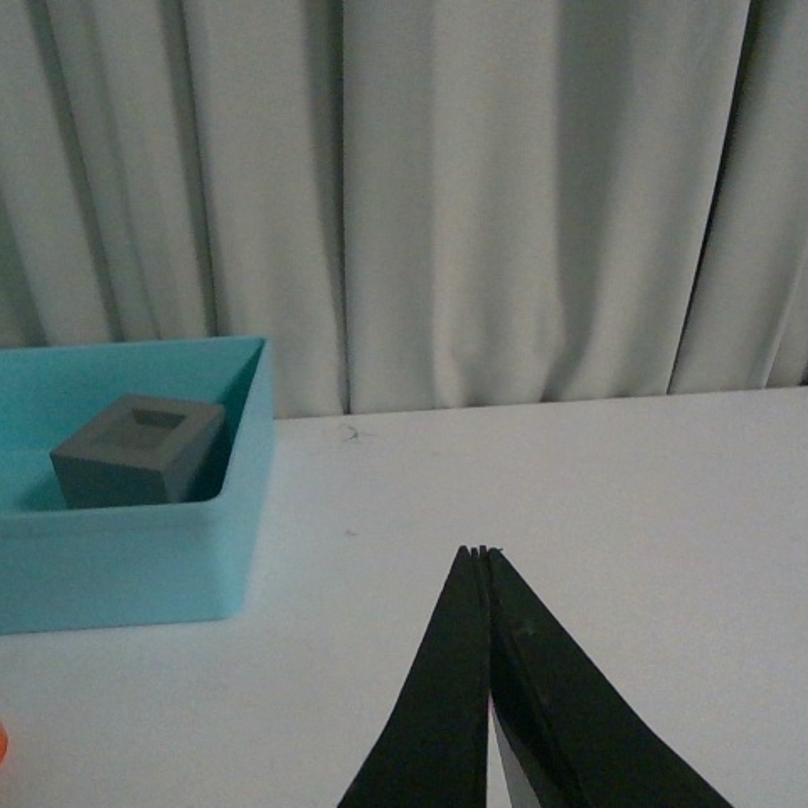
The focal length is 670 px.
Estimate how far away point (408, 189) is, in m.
0.537
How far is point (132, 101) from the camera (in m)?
0.489
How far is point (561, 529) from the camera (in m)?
0.523
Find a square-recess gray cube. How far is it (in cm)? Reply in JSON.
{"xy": [140, 453], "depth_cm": 47.0}
